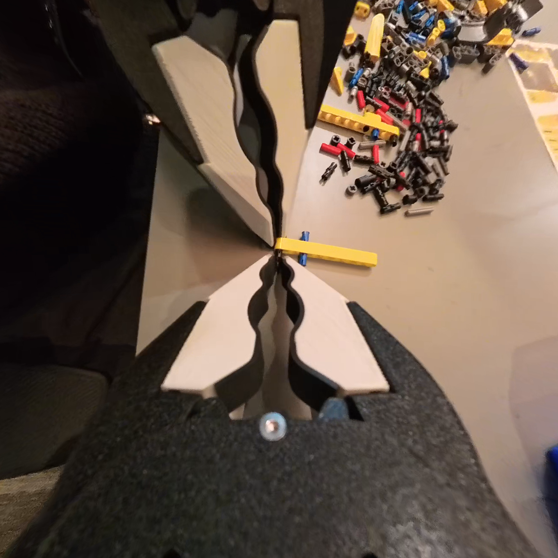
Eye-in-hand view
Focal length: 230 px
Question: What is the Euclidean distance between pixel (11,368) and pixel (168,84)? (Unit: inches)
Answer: 9.9 inches

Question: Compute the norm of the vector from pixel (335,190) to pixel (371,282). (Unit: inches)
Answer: 2.9 inches

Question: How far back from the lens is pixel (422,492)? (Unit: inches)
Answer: 1.7 inches

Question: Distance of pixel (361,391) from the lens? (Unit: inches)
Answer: 2.5 inches

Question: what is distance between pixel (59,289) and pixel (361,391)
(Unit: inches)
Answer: 10.6 inches

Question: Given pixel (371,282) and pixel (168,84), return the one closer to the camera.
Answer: Pixel (168,84)

